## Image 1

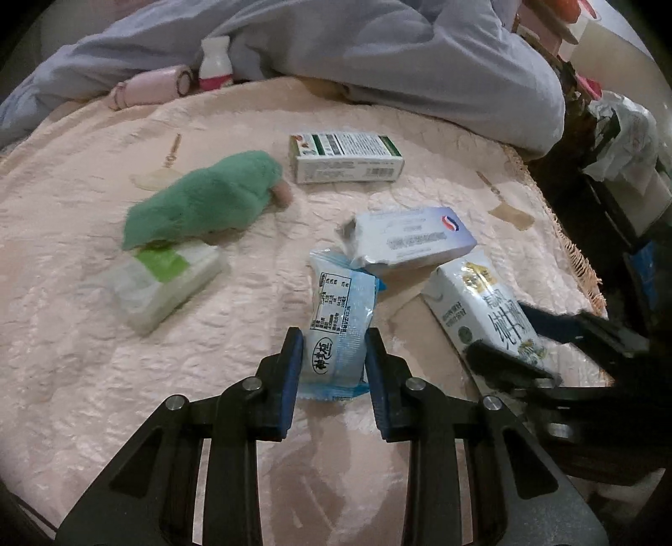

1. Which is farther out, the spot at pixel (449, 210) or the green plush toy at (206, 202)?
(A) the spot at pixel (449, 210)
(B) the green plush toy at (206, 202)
(A) the spot at pixel (449, 210)
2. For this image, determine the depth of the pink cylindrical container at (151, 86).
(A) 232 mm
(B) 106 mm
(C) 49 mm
(A) 232 mm
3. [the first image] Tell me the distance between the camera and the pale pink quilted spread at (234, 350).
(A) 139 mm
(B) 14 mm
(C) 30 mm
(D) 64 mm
(A) 139 mm
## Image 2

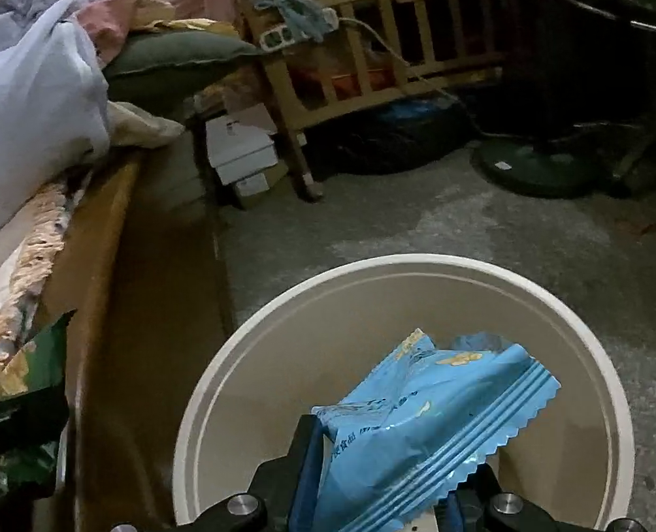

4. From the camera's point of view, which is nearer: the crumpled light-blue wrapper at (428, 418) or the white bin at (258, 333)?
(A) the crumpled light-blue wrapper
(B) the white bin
(A) the crumpled light-blue wrapper
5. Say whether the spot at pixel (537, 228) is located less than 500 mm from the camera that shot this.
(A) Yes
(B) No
(B) No
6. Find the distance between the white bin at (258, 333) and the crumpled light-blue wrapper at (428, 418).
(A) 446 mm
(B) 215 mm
(B) 215 mm
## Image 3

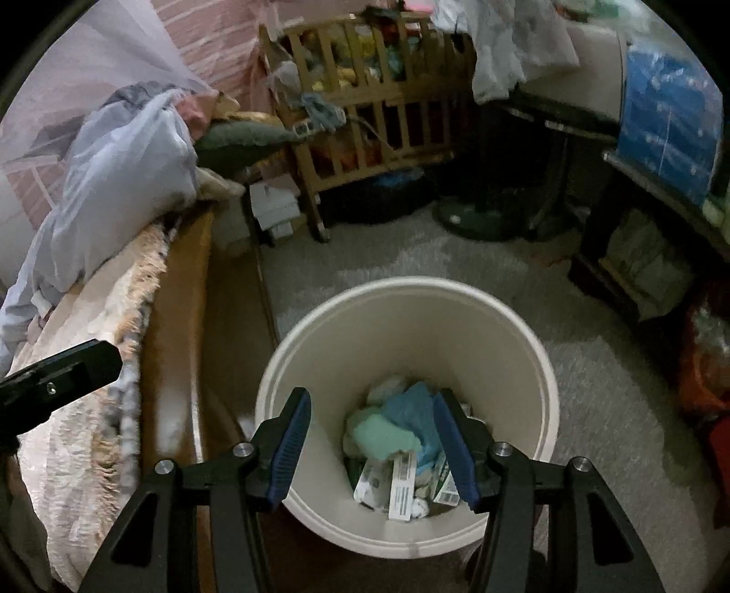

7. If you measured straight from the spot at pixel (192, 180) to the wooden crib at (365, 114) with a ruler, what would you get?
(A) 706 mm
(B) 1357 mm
(A) 706 mm
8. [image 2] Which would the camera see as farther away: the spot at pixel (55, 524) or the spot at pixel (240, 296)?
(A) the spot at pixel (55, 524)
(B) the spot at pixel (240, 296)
(B) the spot at pixel (240, 296)
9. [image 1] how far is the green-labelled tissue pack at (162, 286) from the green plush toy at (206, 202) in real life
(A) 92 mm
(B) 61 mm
(B) 61 mm
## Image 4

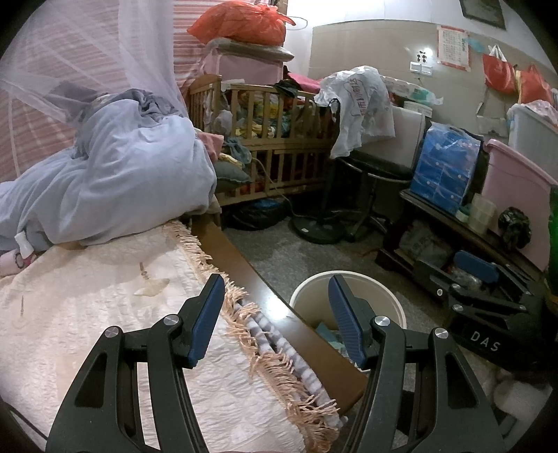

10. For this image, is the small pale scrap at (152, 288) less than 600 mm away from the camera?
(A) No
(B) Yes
(B) Yes
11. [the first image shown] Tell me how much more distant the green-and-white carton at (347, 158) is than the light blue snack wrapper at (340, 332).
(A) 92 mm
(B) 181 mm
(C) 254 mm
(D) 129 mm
(A) 92 mm
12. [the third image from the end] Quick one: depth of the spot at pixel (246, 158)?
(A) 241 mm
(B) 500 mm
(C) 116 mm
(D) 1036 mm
(D) 1036 mm
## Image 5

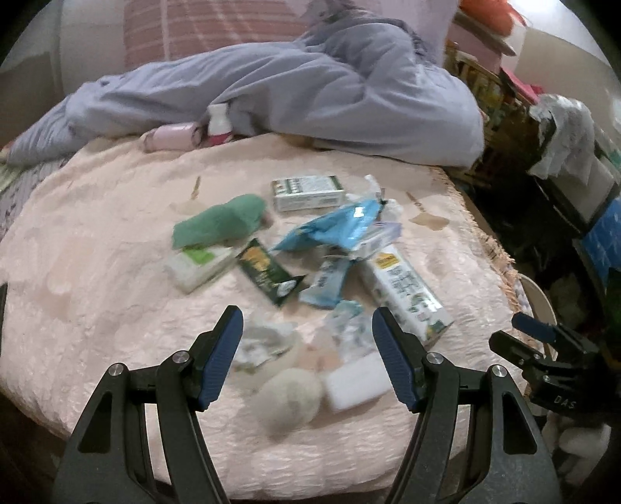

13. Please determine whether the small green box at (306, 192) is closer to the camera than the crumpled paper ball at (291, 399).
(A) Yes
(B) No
(B) No
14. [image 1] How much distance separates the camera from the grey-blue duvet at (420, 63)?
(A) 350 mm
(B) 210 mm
(B) 210 mm
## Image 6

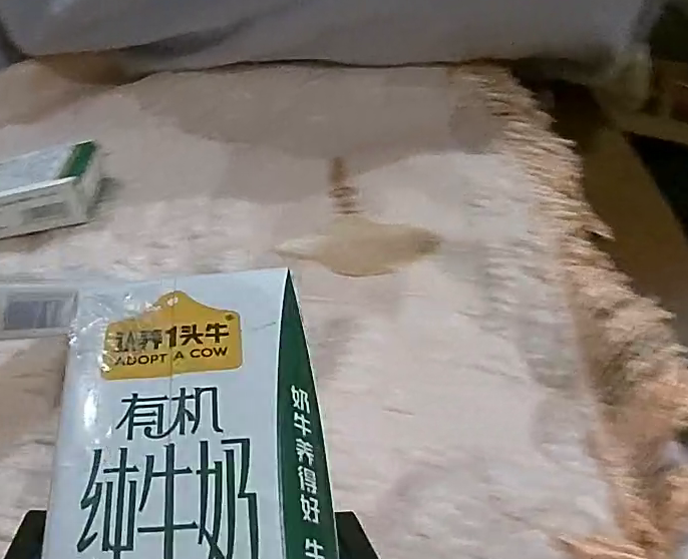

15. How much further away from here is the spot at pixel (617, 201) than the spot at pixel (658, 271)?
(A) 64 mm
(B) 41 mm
(B) 41 mm
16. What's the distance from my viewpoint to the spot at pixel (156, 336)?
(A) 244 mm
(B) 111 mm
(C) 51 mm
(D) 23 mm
(B) 111 mm
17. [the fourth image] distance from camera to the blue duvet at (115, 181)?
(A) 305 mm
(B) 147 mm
(A) 305 mm
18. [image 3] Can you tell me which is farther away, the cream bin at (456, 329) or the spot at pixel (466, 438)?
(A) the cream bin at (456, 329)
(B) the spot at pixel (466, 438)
(A) the cream bin at (456, 329)
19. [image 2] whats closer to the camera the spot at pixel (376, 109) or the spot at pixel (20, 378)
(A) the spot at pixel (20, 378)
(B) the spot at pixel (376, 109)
(A) the spot at pixel (20, 378)
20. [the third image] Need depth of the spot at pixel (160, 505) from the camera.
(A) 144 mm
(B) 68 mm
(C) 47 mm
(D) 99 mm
(C) 47 mm
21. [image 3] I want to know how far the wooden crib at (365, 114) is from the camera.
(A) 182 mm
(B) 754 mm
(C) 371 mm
(B) 754 mm
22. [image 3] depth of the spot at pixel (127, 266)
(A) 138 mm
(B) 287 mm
(B) 287 mm
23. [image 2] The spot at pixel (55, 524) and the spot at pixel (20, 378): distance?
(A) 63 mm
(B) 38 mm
(A) 63 mm
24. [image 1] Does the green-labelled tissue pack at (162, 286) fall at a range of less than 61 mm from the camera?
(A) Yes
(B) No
(B) No
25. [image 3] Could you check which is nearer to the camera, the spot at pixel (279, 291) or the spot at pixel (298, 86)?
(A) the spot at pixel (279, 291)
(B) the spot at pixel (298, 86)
(B) the spot at pixel (298, 86)
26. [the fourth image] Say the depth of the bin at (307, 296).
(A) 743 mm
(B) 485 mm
(B) 485 mm
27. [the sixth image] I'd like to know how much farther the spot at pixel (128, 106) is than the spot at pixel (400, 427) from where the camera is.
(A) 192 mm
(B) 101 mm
(A) 192 mm
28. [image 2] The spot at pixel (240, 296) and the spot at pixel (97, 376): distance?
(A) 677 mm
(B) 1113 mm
(A) 677 mm
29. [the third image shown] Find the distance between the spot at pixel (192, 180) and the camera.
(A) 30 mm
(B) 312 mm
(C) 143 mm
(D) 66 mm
(B) 312 mm
